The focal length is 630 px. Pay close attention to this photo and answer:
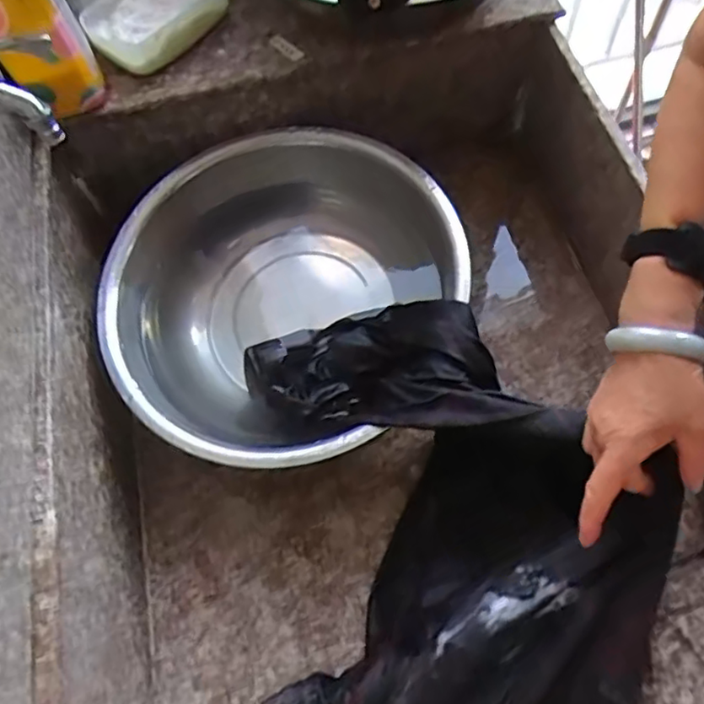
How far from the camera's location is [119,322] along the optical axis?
64.9 cm

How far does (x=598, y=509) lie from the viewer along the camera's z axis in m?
0.44

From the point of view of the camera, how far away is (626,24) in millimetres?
1404

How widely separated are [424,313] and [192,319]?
28.0 centimetres

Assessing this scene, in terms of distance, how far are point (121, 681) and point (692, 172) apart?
0.61 metres

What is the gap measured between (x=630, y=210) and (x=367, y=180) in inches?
11.49

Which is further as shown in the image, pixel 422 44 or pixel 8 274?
pixel 422 44

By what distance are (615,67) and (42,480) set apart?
154.7cm

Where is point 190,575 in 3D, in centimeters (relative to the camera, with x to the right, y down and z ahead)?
(-16.0, 22.3, 67.9)

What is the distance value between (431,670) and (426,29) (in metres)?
0.59

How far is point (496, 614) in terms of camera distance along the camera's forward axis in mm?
488

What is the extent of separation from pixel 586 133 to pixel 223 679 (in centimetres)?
66.4

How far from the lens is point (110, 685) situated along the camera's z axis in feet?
1.84

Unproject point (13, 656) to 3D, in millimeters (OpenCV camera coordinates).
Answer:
(-211, 189, 438)

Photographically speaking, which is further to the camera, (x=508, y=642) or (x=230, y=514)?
(x=230, y=514)

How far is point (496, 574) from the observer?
518 mm

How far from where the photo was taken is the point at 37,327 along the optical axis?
1.826ft

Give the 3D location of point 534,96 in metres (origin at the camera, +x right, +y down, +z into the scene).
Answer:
(0.239, -0.336, 0.782)

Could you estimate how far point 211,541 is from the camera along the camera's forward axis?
692mm

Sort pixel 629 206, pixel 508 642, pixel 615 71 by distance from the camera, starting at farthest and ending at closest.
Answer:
pixel 615 71
pixel 629 206
pixel 508 642

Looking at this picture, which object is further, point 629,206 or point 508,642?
point 629,206

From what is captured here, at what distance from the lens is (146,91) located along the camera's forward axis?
658 millimetres

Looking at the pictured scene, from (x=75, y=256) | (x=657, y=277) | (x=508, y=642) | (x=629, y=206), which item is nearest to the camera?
(x=657, y=277)
